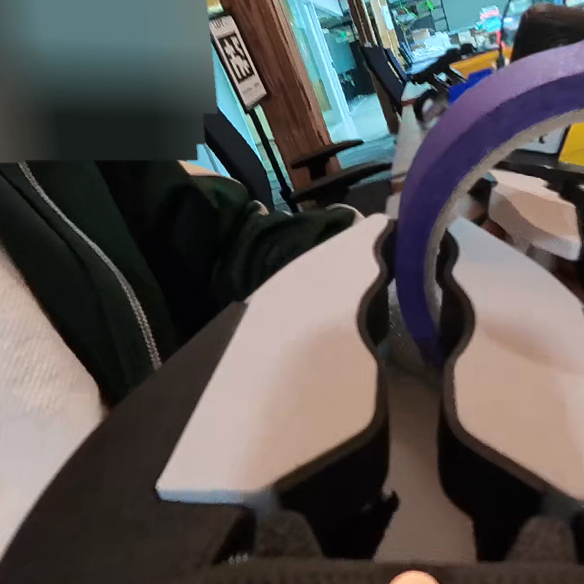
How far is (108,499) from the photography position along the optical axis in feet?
0.239

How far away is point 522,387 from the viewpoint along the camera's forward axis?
7.4 centimetres

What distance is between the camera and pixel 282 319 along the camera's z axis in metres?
0.096

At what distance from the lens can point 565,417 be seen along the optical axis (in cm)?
6.9

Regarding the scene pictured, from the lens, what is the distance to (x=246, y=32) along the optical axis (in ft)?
6.028

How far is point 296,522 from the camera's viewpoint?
2.54 inches

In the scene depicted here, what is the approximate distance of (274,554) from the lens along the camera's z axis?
62 mm
